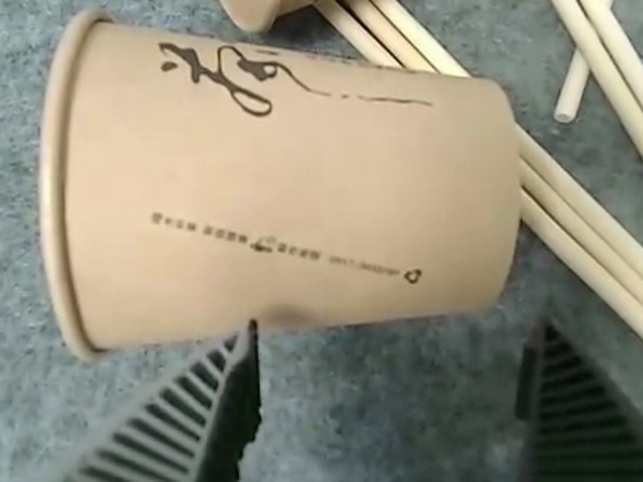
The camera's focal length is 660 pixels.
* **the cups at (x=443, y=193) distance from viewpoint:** 12.8 cm
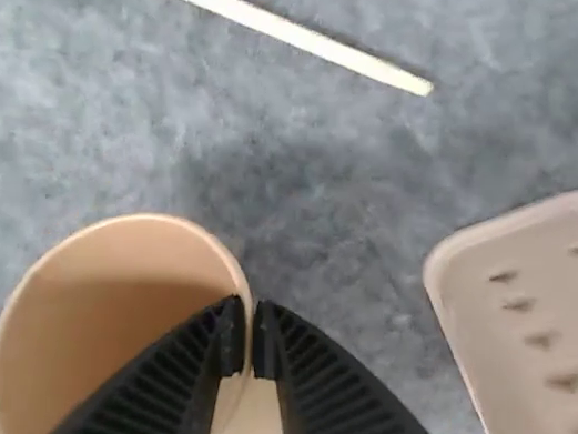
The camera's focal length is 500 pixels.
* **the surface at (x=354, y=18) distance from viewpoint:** 16.1 cm
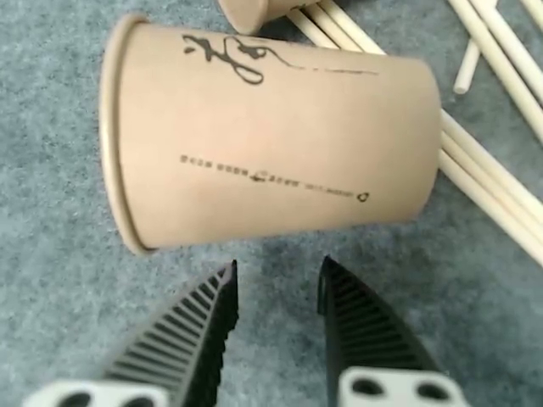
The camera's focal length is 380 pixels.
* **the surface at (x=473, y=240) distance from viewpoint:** 14.1 cm
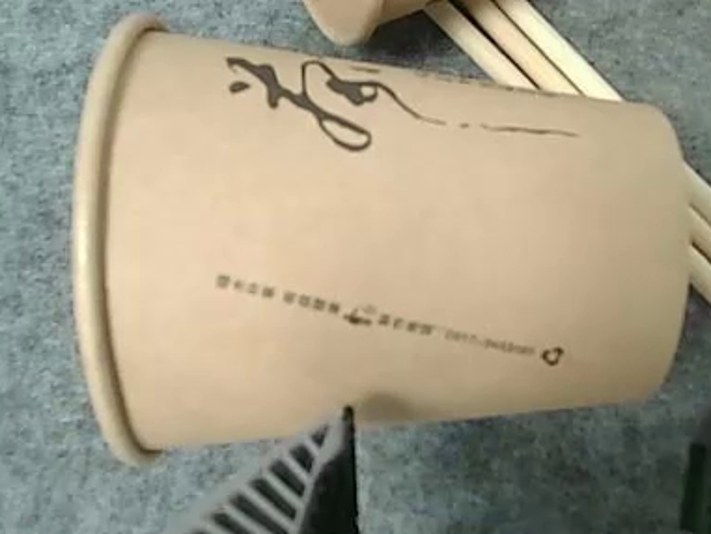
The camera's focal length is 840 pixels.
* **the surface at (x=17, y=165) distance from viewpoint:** 20.4 cm
